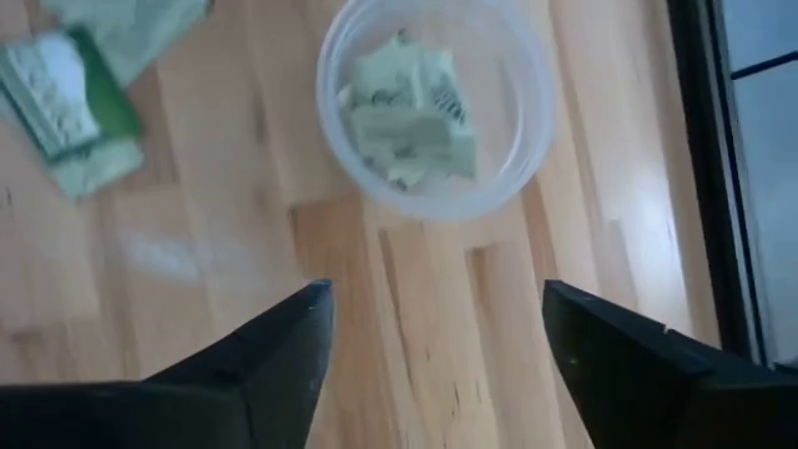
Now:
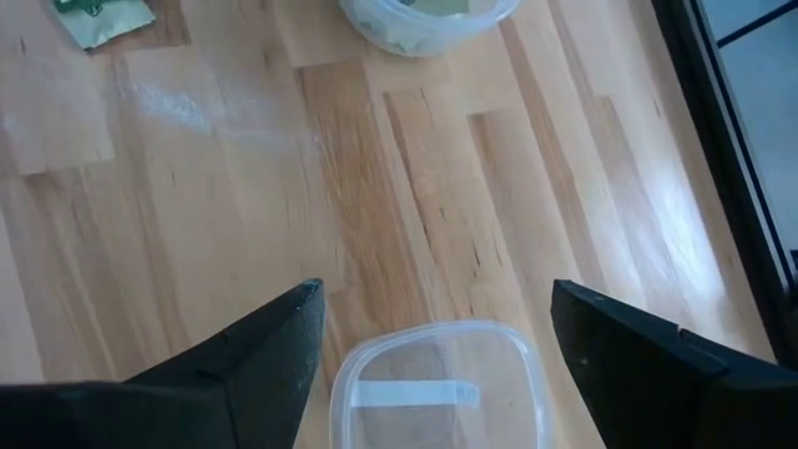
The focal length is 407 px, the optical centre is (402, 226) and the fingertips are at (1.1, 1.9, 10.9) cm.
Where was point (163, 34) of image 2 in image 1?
[152, 176]
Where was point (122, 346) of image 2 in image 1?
out of view
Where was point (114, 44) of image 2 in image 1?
[102, 192]
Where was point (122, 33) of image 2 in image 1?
[111, 180]
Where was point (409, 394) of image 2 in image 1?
out of view
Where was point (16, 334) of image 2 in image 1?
out of view
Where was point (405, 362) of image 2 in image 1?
out of view
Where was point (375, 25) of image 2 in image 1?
[378, 160]
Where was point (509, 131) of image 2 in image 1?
[507, 264]
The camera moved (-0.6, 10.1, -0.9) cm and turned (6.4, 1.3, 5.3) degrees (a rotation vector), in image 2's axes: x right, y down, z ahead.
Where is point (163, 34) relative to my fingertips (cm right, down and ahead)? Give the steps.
Same point in image 1: (152, 176)
Lens distortion: small
With the camera's turn undone = (152, 176) rotated by (-6.4, -1.3, -5.3) degrees = (139, 245)
Disparity in y = 245 − 34 = 211 px
Pixels from centre = 245 − 226 = 19 px
Depth = (focal length × move down − pixels from centre × move ahead) / disparity = (407 × 10.1 − 19 × (-0.9)) / 211 = (4110.7 − (-17.1)) / 211 = 4127.8 / 211 = 19.6 cm
Right of the camera ≈ -11.7 cm
Down from the camera ≈ -9.4 cm
From the fingertips = (right, down, depth) − fingertips = (-11.7, -9.4, 19.6) − (1.1, 1.9, 10.9) = (-12.8, -11.3, 8.7) cm
Is that point where the fingertips would close? no
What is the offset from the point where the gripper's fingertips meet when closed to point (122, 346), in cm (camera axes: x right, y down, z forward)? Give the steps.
Same point in image 1: out of view, so can't triangulate
Depth ≈ 17.1 cm
Right of the camera = (x − centre x) × depth / focal length = (122 − 402) × 17.1 / 407 = -11.8 cm
Down from the camera = (y − centre y) × depth / focal length = (346 − 226) × 17.1 / 407 = 5.0 cm
From the fingertips = (right, down, depth) − fingertips = (-11.8, 5.0, 17.1) − (1.1, 1.9, 10.9) = (-12.9, 3.1, 6.2) cm
Is that point where the fingertips would close? no
